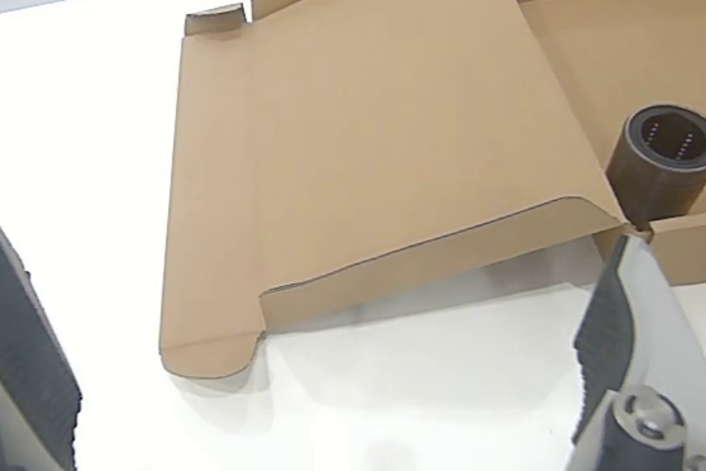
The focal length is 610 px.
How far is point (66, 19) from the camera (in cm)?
60.9
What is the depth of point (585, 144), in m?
0.333
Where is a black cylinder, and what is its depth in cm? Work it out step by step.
Location: (666, 153)
Endpoints: (619, 139), (700, 191)
Size in the image = √((700 − 619)² + (191 − 139)²) = 96 px
Actual size ≈ 4.9 cm
Depth = focal length × actual size / size in the image = 610 × 4.9 / 96 = 31.1 cm
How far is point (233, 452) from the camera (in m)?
0.326
